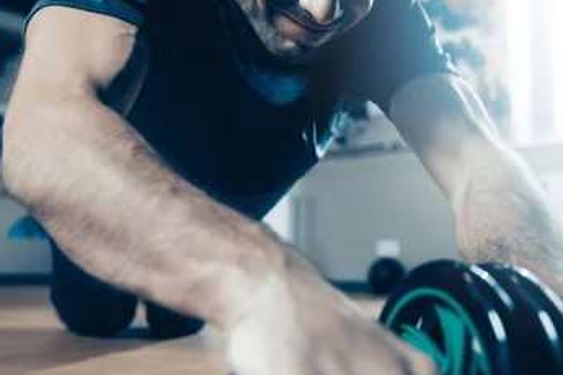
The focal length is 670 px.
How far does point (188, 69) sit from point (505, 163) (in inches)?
20.4

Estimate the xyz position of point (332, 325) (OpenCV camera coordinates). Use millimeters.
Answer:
(30, 81, 396)

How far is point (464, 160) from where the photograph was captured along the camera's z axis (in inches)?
40.4

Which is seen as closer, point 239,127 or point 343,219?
point 239,127

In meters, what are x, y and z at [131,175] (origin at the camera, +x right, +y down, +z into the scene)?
(-0.12, -0.01, 0.55)

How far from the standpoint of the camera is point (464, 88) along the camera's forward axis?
1.16 meters

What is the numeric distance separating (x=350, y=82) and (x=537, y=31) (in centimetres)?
204

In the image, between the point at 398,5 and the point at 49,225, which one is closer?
the point at 49,225

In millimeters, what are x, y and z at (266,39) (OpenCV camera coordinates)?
(-22, -228, 1027)

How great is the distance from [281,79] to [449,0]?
226 centimetres

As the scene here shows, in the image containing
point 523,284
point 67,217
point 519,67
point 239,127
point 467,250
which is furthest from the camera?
point 519,67

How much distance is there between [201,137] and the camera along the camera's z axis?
115cm

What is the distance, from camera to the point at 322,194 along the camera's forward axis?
3.49 m

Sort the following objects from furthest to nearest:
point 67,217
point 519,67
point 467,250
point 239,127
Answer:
1. point 519,67
2. point 239,127
3. point 467,250
4. point 67,217

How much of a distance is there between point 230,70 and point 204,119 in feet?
0.33

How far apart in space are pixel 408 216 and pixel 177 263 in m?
2.73

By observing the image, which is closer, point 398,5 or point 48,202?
point 48,202

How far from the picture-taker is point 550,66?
284 cm

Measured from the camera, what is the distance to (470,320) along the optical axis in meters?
0.41

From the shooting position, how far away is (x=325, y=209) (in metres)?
3.46

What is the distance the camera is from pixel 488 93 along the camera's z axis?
115 inches

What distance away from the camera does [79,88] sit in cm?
69

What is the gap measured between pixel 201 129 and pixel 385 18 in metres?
0.38
